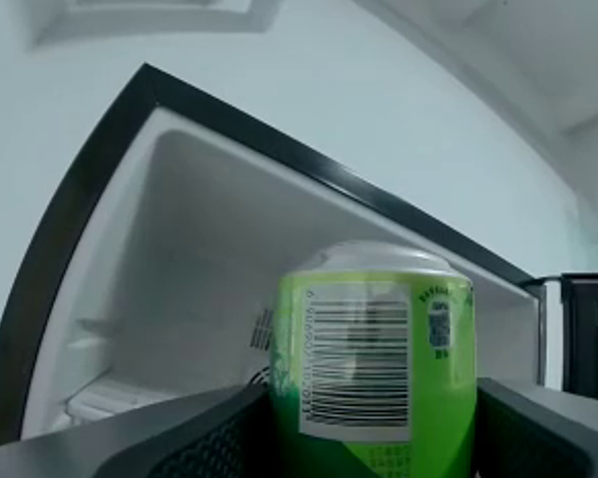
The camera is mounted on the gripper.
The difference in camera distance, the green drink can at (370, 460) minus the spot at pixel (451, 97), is -1161 millimeters.
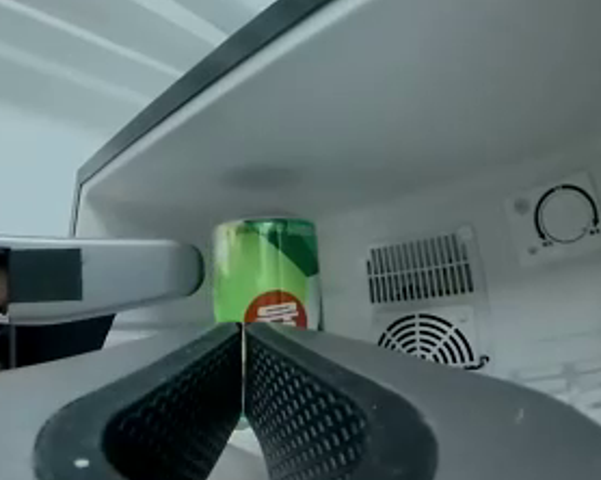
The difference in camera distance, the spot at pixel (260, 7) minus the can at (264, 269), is 759 millimeters.
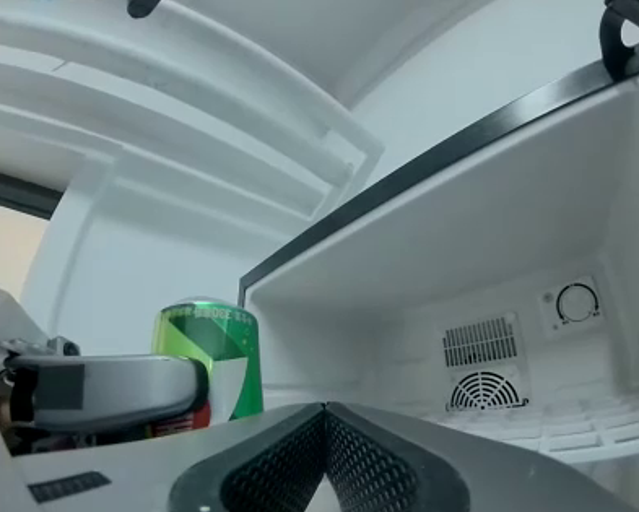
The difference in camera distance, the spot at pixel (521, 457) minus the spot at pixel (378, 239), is -135 millimeters.
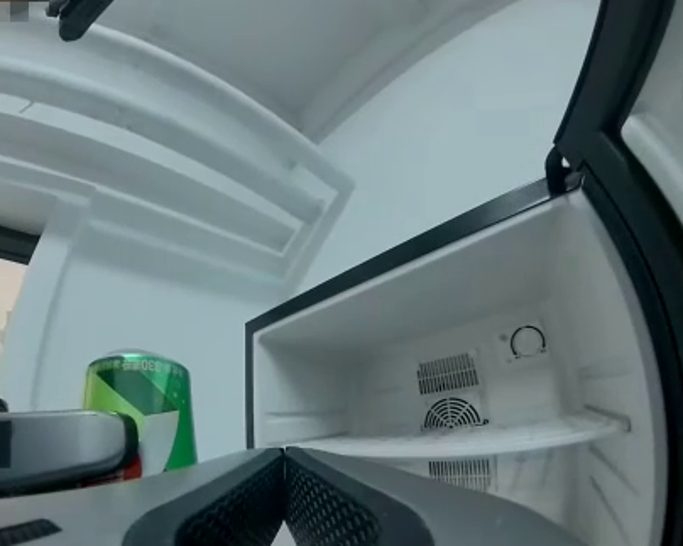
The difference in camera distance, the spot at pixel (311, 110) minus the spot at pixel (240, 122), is 1047 millimeters.
